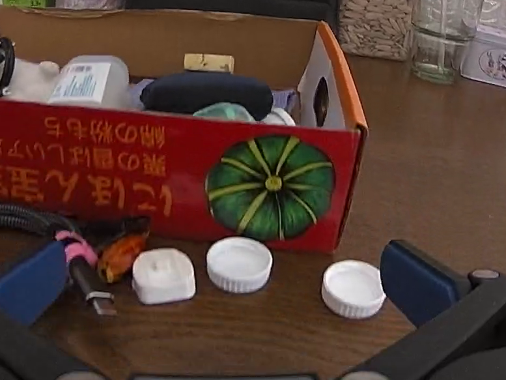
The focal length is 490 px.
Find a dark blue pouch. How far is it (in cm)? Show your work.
Position in the image: (205, 92)
Edge pixels: (142, 88), (273, 99)
Apparent span = √((273 - 142)² + (99 - 88)²) = 131 px
Real span ≈ 7.4 cm
Distance = focal length × real span / apparent span = 490 × 7.4 / 131 = 27.7 cm
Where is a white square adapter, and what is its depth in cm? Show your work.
Position in the image: (163, 277)
Edge pixels: (131, 279), (195, 272)
Apparent span = √((195 - 131)² + (279 - 272)²) = 64 px
Real span ≈ 2.9 cm
Distance = focal length × real span / apparent span = 490 × 2.9 / 64 = 22.2 cm
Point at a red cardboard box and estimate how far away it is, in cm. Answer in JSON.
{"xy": [94, 173], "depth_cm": 23.1}
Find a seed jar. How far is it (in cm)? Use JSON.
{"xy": [374, 13], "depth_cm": 57.1}
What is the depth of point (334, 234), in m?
0.23
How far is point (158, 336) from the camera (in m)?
0.19
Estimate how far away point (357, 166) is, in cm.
21.9
